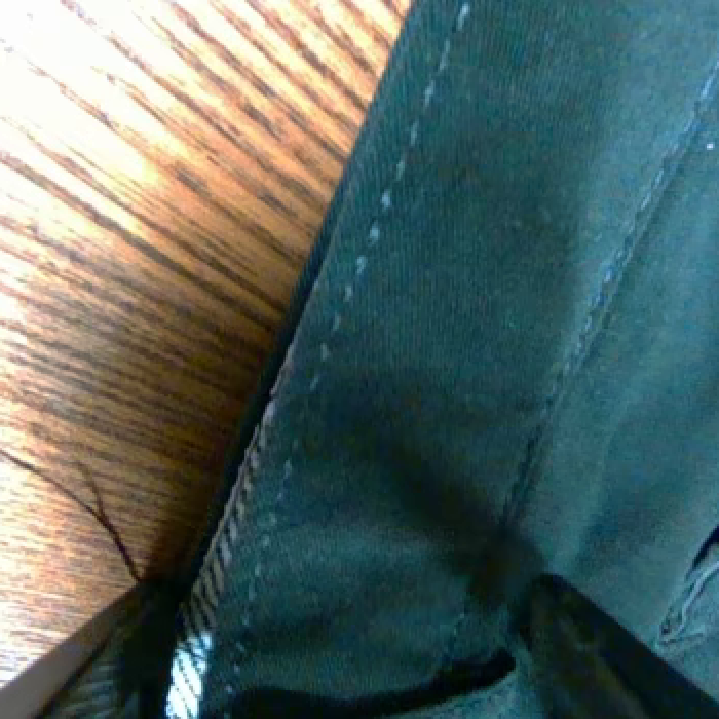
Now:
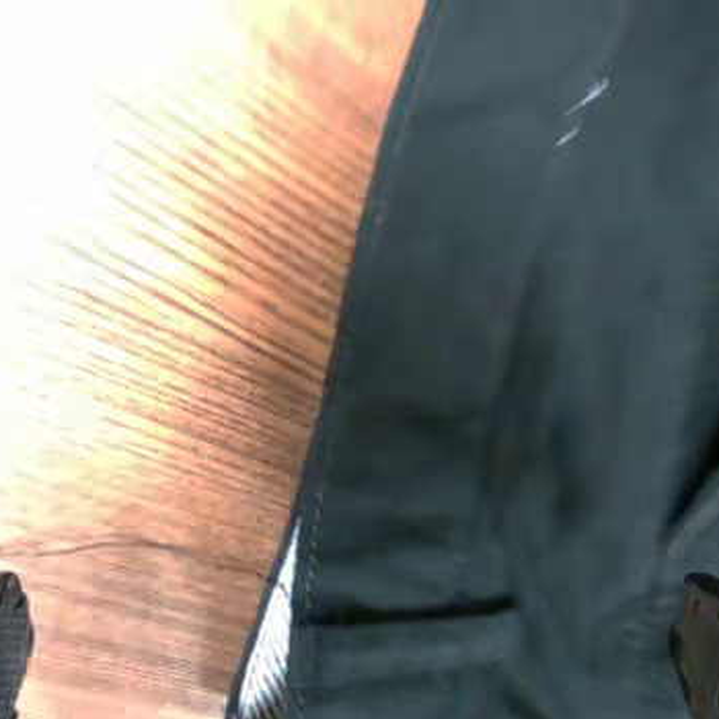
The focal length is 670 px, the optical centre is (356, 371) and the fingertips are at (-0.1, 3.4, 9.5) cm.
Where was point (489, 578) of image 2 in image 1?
[488, 636]
